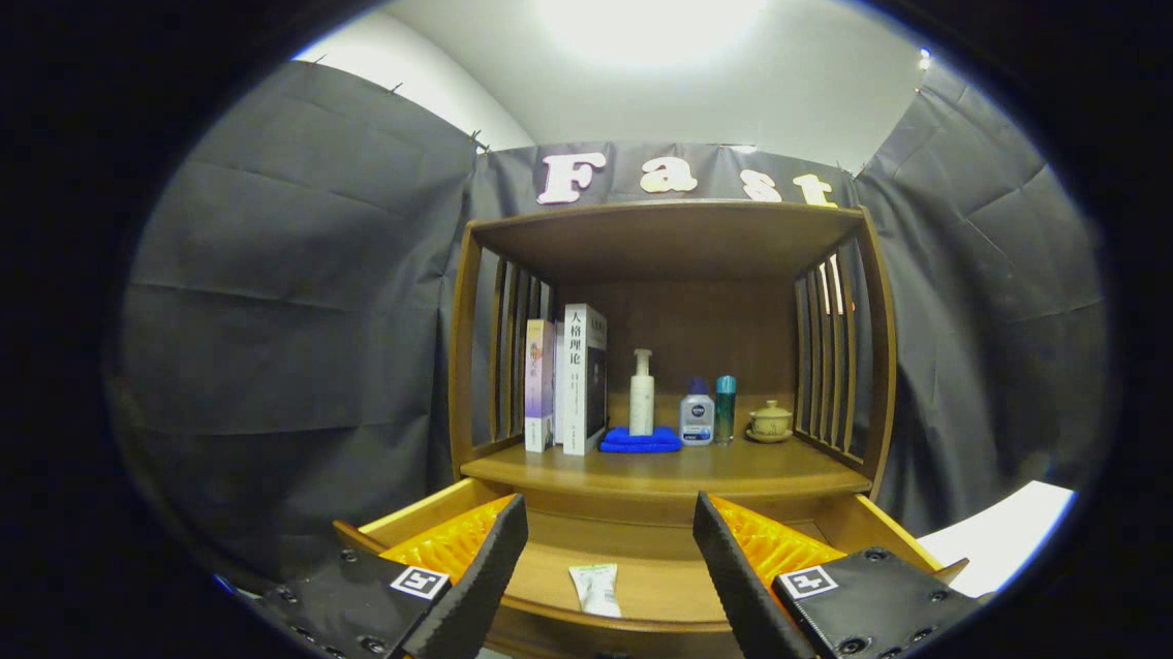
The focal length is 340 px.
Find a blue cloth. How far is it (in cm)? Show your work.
Position in the image: (662, 441)
Edge pixels: (603, 438), (680, 438)
Apparent size = 680 - 603 = 77 px
Actual size ≈ 12.4 cm
Depth = focal length * actual size / apparent size = 340 * 12.4 / 77 = 54.8 cm
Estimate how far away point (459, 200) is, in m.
1.069
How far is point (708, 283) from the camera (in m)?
0.678
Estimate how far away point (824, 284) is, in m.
0.496
